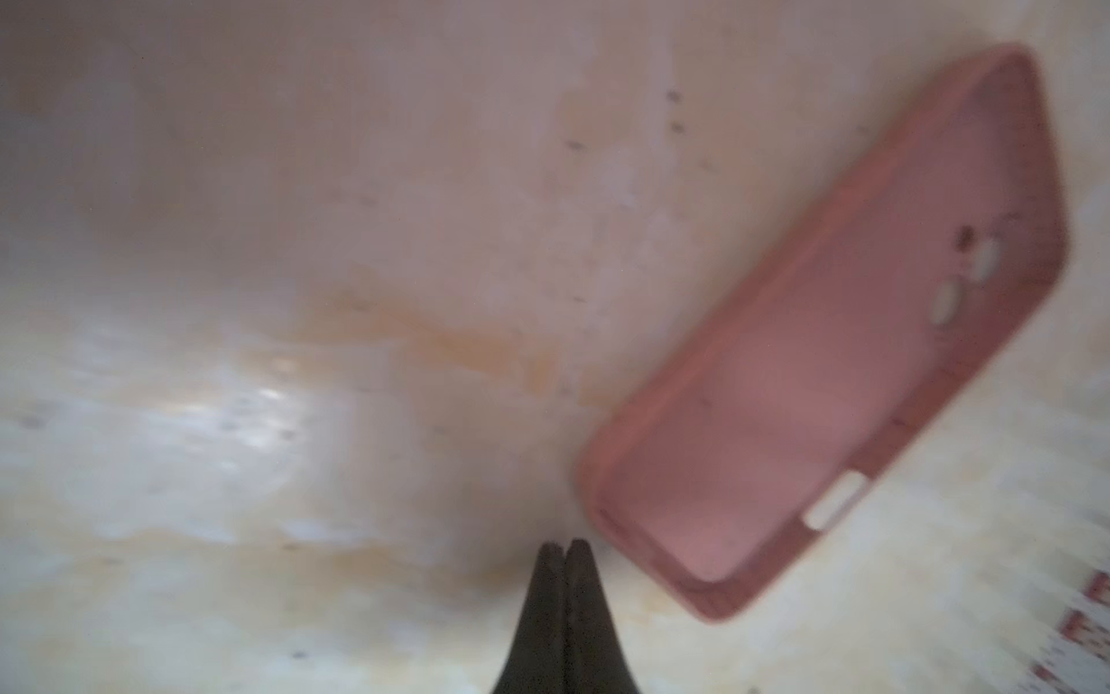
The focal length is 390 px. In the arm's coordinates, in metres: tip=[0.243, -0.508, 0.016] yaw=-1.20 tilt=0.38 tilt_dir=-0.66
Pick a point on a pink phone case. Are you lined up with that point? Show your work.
Pink phone case: at (818, 367)
Going straight down, the gripper lands at: (552, 551)
Gap right in the picture ≈ 0.077 m
Gap up in the picture ≈ 0.039 m
Picture right, in the arm's axes = (cos(yaw), sin(yaw)) = (cos(-1.20), sin(-1.20)) = (0.362, -0.932)
Picture up, in the arm's axes = (-sin(yaw), cos(yaw)) = (0.932, 0.362)
Move = gap right × picture right + gap up × picture up = 0.077 × (0.362, -0.932) + 0.039 × (0.932, 0.362) = (0.064, -0.058) m
Goal = tip + move = (0.243, -0.508) + (0.064, -0.058) = (0.307, -0.566) m
Distance to move = √(0.064² + (-0.058)²) = 0.086 m
Lined up (within 0.02 m)? 0.086 ≥ 0.02, so no
